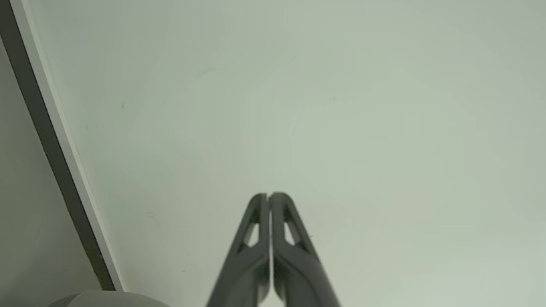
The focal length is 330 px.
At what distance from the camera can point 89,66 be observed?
0.60 metres

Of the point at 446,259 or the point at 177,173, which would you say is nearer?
the point at 177,173

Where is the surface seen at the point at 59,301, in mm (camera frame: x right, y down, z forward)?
(-452, 315, 642)

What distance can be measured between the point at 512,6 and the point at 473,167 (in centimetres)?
31.1

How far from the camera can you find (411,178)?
71.5 centimetres

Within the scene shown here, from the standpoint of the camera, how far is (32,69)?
60.1 centimetres

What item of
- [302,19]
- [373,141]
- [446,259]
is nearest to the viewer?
[302,19]

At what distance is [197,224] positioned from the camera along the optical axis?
0.78 m

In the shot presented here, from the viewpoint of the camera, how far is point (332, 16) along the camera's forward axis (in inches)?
22.22

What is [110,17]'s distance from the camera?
1.849 feet

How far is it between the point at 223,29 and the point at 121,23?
178 millimetres

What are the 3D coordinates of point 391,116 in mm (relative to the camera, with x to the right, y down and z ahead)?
(231, -71, 649)

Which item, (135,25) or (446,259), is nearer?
(135,25)

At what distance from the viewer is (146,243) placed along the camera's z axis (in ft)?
2.68

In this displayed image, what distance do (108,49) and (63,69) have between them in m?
0.10

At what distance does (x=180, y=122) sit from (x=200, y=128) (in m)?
0.04

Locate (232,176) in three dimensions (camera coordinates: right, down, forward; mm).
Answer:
(-90, 52, 716)

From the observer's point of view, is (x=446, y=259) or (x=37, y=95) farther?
(x=446, y=259)

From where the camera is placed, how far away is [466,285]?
0.87 m

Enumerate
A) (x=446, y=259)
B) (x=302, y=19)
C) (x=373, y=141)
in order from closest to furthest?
(x=302, y=19), (x=373, y=141), (x=446, y=259)

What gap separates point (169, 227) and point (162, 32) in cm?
45.5

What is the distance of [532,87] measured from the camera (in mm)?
613

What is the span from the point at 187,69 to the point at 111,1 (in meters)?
0.16
